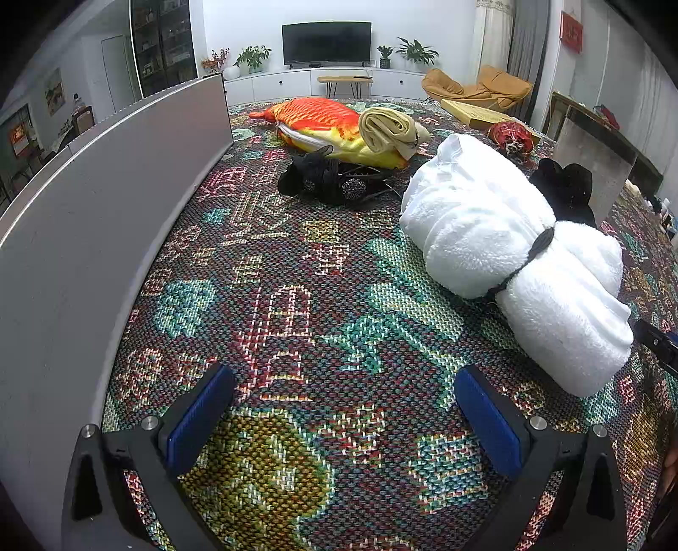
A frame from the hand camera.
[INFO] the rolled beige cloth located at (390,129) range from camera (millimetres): 184
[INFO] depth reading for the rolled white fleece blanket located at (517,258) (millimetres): 101
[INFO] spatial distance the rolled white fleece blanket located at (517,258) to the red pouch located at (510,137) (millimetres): 309
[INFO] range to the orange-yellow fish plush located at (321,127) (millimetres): 233
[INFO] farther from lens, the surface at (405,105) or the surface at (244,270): surface at (405,105)
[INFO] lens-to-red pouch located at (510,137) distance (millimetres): 270
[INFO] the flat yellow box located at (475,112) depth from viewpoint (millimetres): 404
